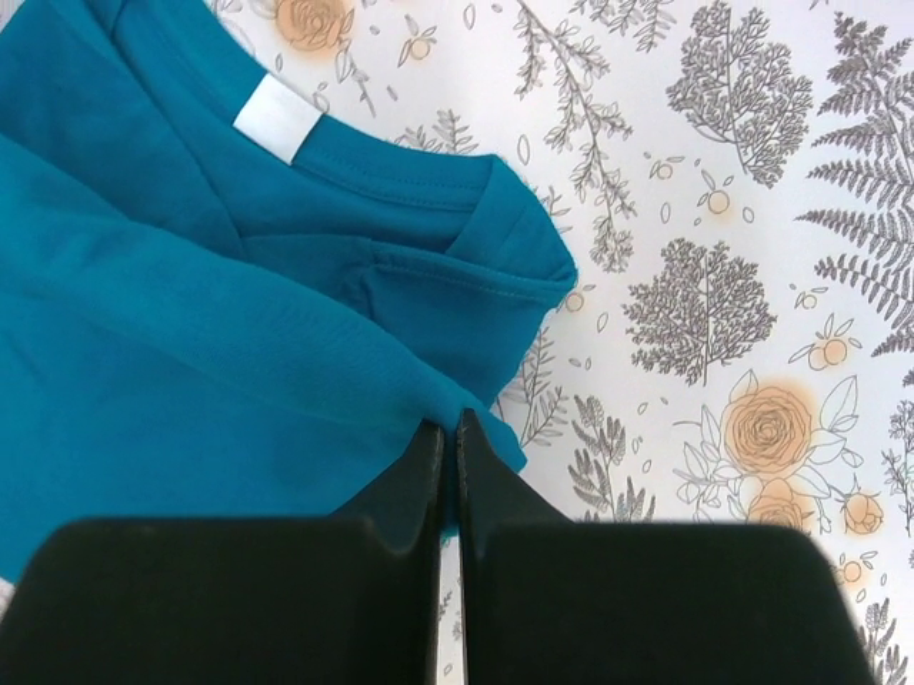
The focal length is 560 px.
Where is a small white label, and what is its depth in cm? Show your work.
Pixel: (277, 117)
Endpoints: (249, 98), (306, 138)
Size in pixels = √((306 - 249)² + (138 - 98)²) = 70 px
Physical size ≈ 2.6 cm
Distance = focal length · physical size / size in pixels = 560 · 2.6 / 70 = 20.8 cm
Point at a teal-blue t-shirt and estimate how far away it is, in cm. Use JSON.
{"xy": [236, 327], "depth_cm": 14.4}
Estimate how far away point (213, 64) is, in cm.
21.0
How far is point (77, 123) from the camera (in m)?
0.208
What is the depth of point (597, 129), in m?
0.224
